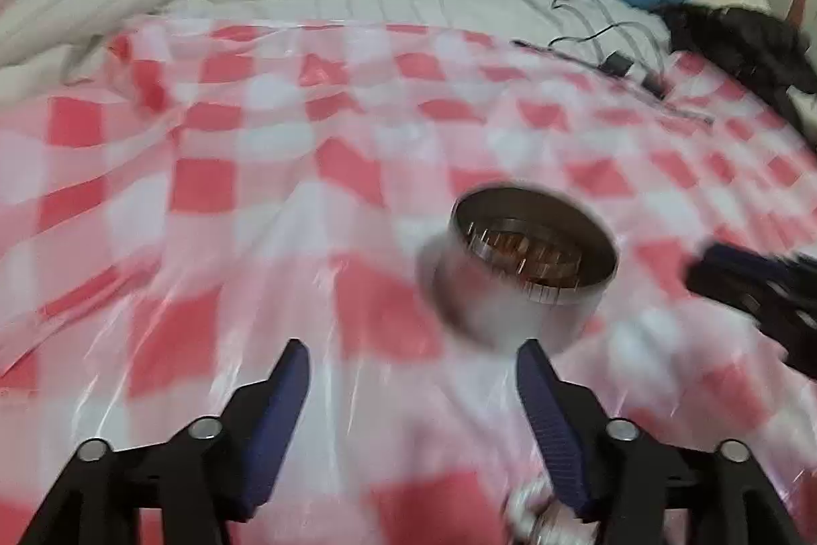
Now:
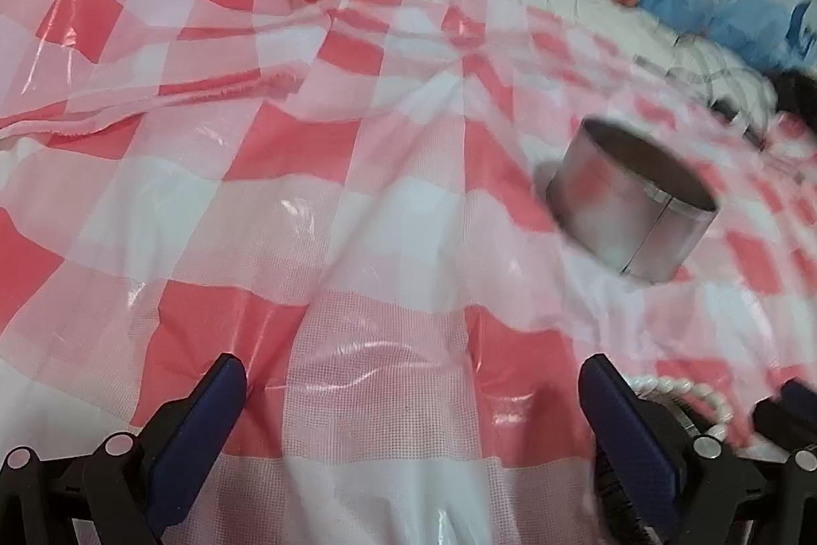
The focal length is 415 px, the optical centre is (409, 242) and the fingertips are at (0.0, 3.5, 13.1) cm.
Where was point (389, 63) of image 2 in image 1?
[245, 181]
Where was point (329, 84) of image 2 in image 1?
[186, 246]
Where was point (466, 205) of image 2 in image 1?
[348, 379]
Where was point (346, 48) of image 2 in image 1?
[198, 179]
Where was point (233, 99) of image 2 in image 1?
[105, 307]
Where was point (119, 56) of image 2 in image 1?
out of view
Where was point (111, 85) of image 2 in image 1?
out of view
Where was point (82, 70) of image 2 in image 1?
out of view
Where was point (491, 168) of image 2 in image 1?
[367, 308]
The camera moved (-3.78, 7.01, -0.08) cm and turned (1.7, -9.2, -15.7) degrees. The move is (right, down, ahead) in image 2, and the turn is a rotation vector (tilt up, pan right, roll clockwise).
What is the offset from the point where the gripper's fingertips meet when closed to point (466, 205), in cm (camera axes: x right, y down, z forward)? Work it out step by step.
Same point in image 1: (348, 379)
Lens distortion: small
With the camera's turn undone = (348, 379) rotated by (-1.7, 9.2, 15.7) degrees = (378, 378)
Parallax in y = 378 - 205 = 173 px
Pixels from centre = 378 - 242 = 136 px
Depth = (focal length × move down - pixels from centre × move ahead) / parallax = (415 × 7.01 - 136 × (-0.08)) / 173 = (2909.15 - (-10.88)) / 173 = 2920.03 / 173 = 16.9 cm
Right of the camera = (x - centre x) × depth / focal length = (466 - 409) × 16.9 / 415 = 2.3 cm
Down from the camera = (y - centre y) × depth / focal length = (205 - 242) × 16.9 / 415 = -1.5 cm
From the fingertips = (right, down, depth) - fingertips = (2.3, -1.5, 16.9) - (0.0, 3.5, 13.1) = (2.3, -5.0, 3.8) cm
Between the fingers? no
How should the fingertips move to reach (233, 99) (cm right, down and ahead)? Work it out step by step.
Same point in image 1: (105, 307)
Lens distortion: too large to triangulate
Depth by eye ≈ 18.7 cm
Right of the camera ≈ -8.9 cm
Down from the camera ≈ -7.2 cm
From the fingertips = (right, down, depth) - fingertips = (-8.9, -7.2, 18.7) - (0.0, 3.5, 13.1) = (-8.9, -10.7, 5.6) cm
Between the fingers? no
